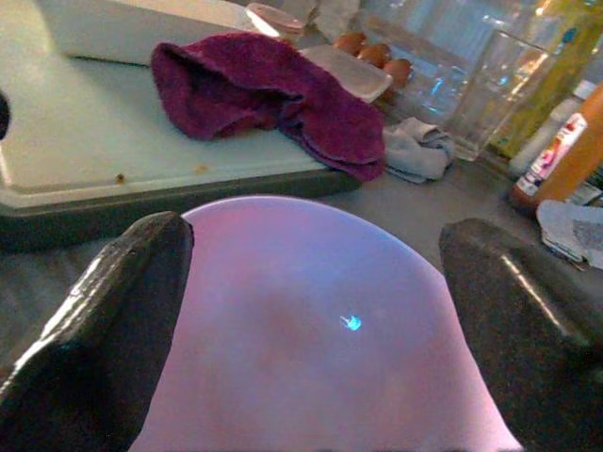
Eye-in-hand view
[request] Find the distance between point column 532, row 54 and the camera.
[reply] ~467 mm
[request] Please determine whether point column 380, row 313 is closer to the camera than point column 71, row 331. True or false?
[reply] false
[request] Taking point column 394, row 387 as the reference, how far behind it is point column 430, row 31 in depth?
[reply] ~472 mm
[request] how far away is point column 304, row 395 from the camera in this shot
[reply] ~178 mm
